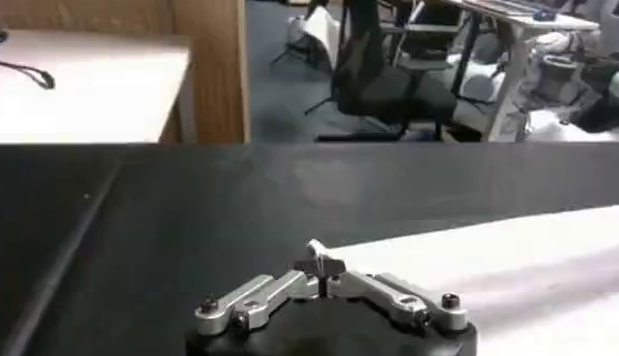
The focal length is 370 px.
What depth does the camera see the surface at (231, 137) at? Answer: about 1.053 m
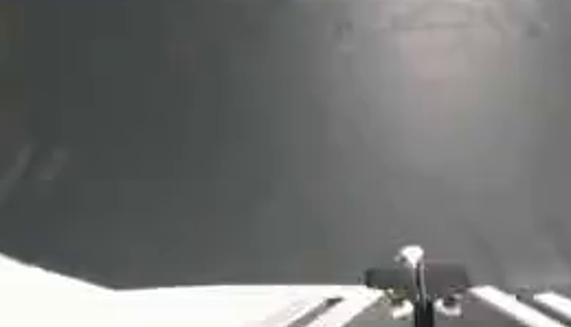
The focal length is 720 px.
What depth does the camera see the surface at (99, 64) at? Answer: about 0.387 m
